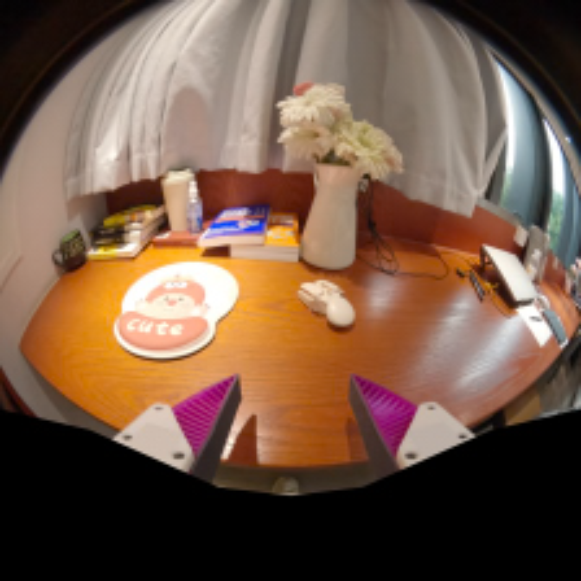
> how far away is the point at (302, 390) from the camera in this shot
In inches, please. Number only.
11
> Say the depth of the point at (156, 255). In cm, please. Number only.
54
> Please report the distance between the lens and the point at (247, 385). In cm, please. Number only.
29
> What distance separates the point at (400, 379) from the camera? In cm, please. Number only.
30
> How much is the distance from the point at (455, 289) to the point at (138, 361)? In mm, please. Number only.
745
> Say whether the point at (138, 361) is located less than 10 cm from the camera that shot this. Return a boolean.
False
